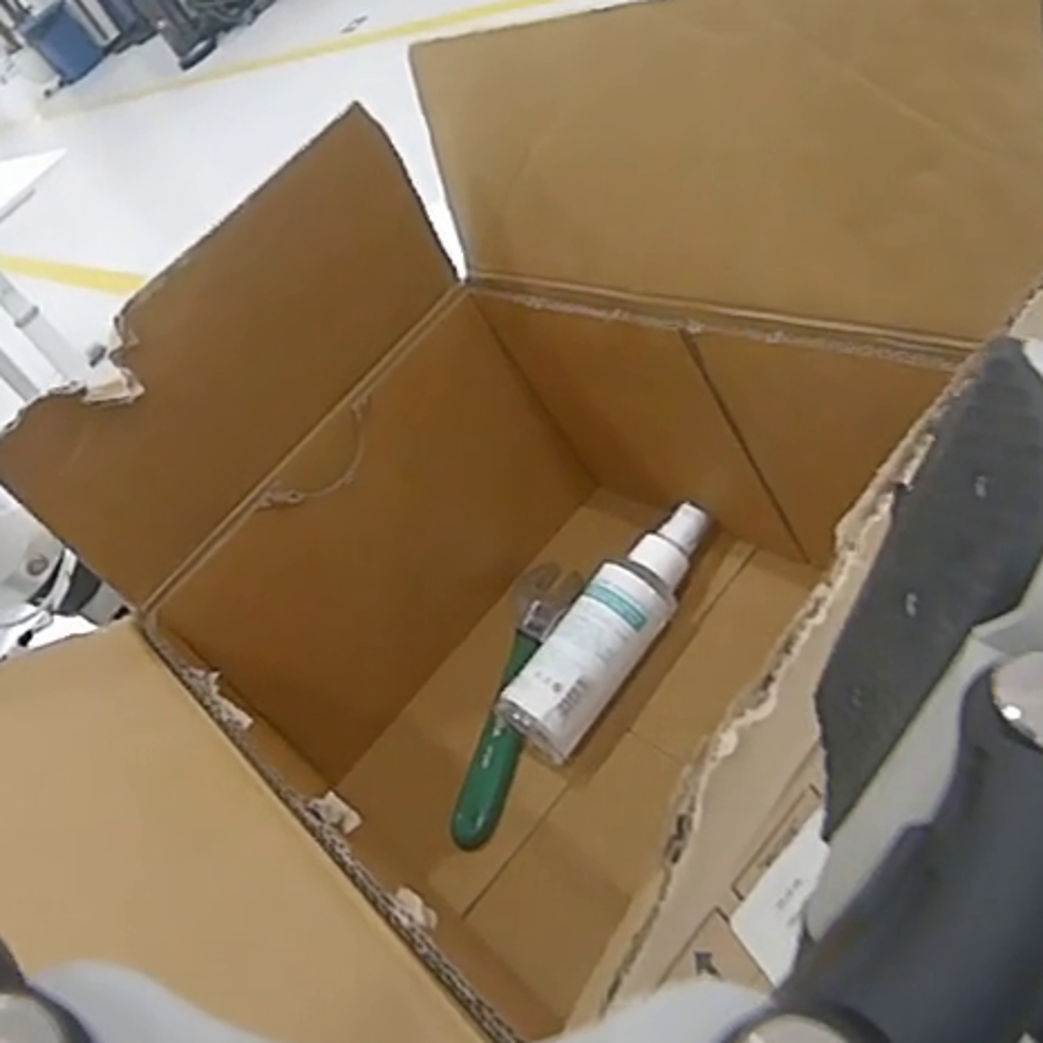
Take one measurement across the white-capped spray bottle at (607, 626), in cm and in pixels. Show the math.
True size ≈ 14.0 cm
Endpoints: (526, 739), (696, 506)
Apparent size = √((696 - 526)² + (739 - 506)²) = 288 px
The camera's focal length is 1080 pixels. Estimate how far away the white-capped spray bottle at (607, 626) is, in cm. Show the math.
Depth = focal length × true size / apparent size = 1080 × 14.0 / 288 = 52.5 cm
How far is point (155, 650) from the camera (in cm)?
45.5
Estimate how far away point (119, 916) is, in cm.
31.7
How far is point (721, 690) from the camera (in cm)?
47.4
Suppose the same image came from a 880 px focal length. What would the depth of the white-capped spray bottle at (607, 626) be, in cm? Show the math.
Depth = focal length × true size / apparent size = 880 × 14.0 / 288 = 42.8 cm
